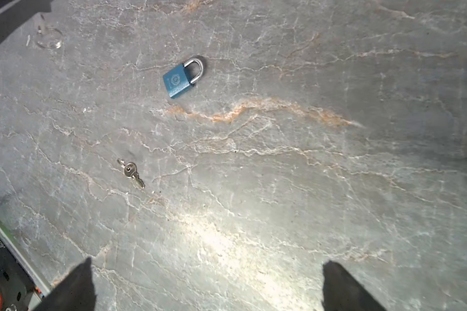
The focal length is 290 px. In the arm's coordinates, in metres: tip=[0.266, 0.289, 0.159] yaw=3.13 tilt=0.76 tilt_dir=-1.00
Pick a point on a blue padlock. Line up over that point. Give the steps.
Blue padlock: pixel (180, 81)
Where the gripper would land: (291, 211)
Offset right in the picture: about -0.096 m
Offset up in the picture: about 0.107 m
Picture right, in the arm's axes = (cos(yaw), sin(yaw)) = (cos(3.13), sin(3.13)) = (-1.000, 0.012)
Picture up, in the arm's axes = (-sin(yaw), cos(yaw)) = (-0.012, -1.000)
Move = offset right * picture right + offset up * picture up = -0.096 * (-1.000, 0.012) + 0.107 * (-0.012, -1.000) = (0.095, -0.108) m
New position = tip + move = (0.266, 0.289) + (0.095, -0.108) = (0.361, 0.181) m
Distance to move = sqrt(0.095^2 + (-0.108)^2) = 0.144 m
Lined up to begin with (within 0.02 m)? 0.144 >= 0.02, so no
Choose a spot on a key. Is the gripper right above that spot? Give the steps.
Key: pixel (133, 172)
Where the gripper would land: (291, 211)
Offset right in the picture: about -0.159 m
Offset up in the picture: about 0.026 m
Picture right, in the arm's axes = (cos(yaw), sin(yaw)) = (cos(3.13), sin(3.13)) = (-1.000, 0.012)
Picture up, in the arm's axes = (-sin(yaw), cos(yaw)) = (-0.012, -1.000)
Move = offset right * picture right + offset up * picture up = -0.159 * (-1.000, 0.012) + 0.026 * (-0.012, -1.000) = (0.159, -0.028) m
New position = tip + move = (0.266, 0.289) + (0.159, -0.028) = (0.425, 0.261) m
Distance to move = sqrt(0.159^2 + (-0.028)^2) = 0.161 m
Lined up (within 0.02 m)? 0.161 >= 0.02, so no
